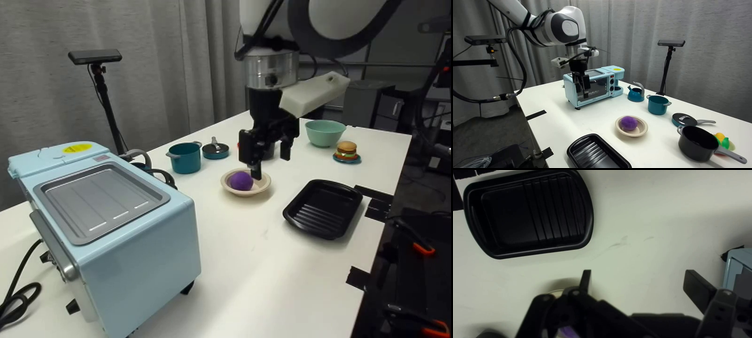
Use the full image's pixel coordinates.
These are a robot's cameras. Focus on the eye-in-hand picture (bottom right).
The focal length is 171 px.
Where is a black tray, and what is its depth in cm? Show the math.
Pixel: (509, 216)
Endpoints: (466, 221), (592, 205)
Size in pixels = √((592 - 466)² + (221 - 205)²) = 127 px
Real size ≈ 25.5 cm
Depth = focal length · real size / size in pixels = 171 · 25.5 / 127 = 34.3 cm
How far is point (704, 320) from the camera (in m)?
0.082
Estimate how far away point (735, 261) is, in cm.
29.3
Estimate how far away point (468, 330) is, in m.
0.485
